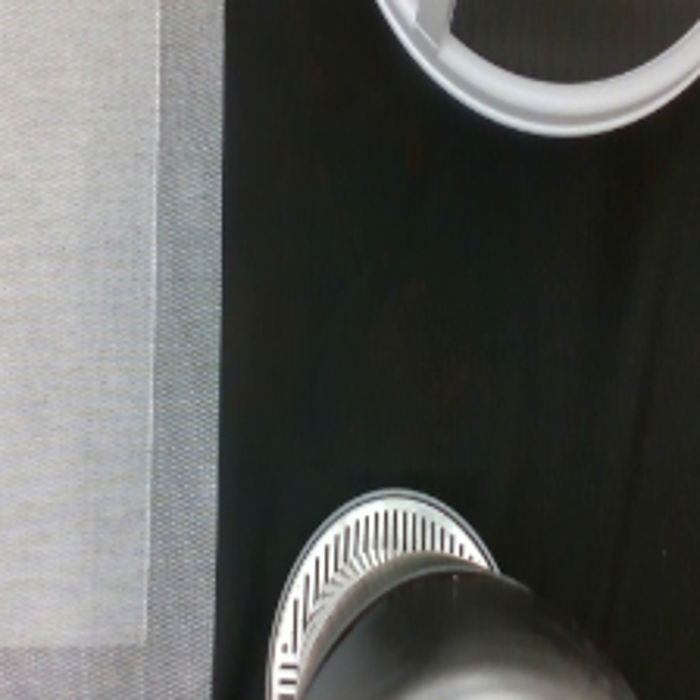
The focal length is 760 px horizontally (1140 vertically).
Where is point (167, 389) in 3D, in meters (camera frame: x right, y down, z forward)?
(-0.123, 0.016, 0.485)

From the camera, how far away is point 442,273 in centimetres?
49.4

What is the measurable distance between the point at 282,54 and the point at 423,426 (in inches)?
7.32

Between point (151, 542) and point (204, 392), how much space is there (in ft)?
0.227

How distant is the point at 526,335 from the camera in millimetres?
491

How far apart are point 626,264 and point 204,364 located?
0.273 m

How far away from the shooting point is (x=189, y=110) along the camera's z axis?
1.642 feet

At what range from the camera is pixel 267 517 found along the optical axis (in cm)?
47.8

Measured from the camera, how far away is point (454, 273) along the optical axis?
494mm

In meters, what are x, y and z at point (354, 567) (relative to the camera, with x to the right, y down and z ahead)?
(-0.004, 0.084, 0.445)

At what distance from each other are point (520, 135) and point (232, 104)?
0.188 meters

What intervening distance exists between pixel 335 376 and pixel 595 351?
0.165 metres

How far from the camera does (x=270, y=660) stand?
45.1 centimetres

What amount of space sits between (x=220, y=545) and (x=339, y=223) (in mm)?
155

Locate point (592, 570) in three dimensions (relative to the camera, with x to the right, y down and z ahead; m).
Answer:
(0.143, 0.091, 0.479)

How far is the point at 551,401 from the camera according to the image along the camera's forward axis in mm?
488

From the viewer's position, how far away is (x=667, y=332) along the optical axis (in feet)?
1.613

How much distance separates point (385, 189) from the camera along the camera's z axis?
19.60 inches
